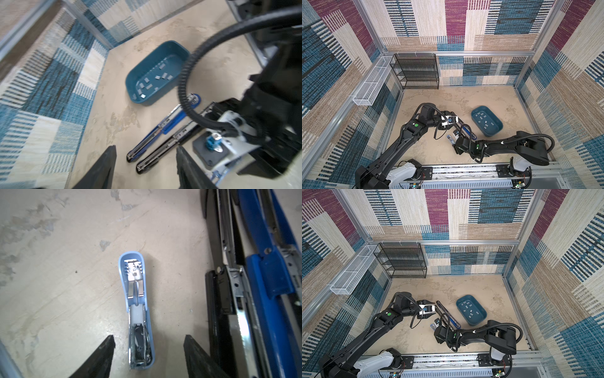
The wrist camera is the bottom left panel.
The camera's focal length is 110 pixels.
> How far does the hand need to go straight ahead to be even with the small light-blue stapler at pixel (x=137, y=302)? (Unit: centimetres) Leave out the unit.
3.2
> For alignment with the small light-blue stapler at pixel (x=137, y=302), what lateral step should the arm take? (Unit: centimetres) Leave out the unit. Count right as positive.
-1.2
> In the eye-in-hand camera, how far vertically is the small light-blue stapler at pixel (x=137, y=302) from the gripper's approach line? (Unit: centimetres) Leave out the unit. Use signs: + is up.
+1.8
